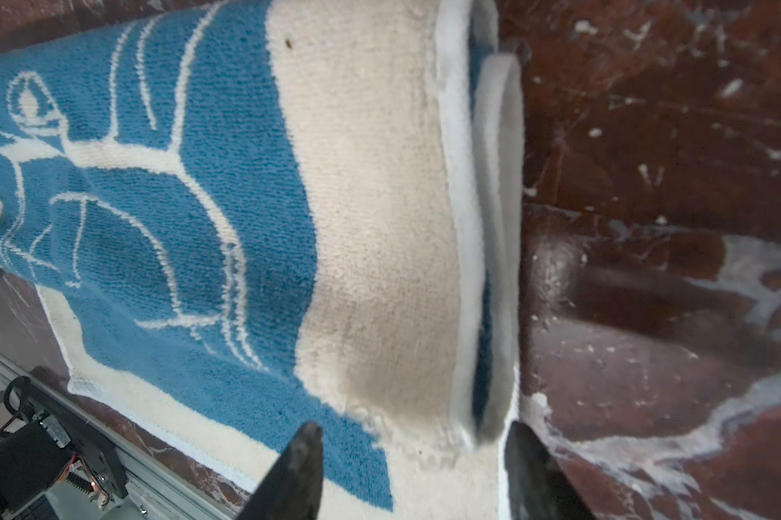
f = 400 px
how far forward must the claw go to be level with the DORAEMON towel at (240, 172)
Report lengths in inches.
2.0
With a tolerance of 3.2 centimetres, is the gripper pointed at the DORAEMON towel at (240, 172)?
No.
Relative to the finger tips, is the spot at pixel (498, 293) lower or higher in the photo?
Higher.
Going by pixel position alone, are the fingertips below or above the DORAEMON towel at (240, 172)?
Below.
